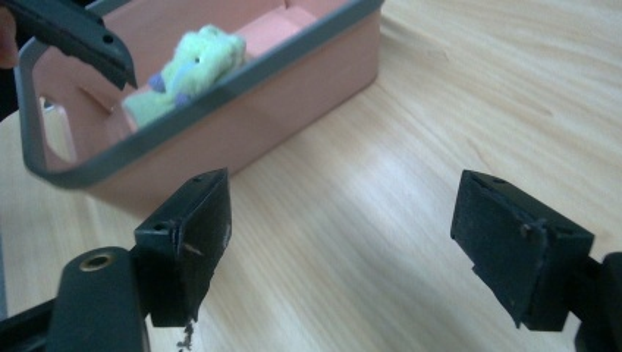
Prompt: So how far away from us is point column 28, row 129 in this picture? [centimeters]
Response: About 21.2 centimeters.

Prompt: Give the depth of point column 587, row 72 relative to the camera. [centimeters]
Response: About 24.5 centimeters from the camera.

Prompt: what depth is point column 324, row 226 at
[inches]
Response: Somewhere near 8.8 inches.

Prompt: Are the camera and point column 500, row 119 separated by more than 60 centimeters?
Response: No

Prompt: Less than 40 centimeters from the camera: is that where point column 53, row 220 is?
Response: Yes

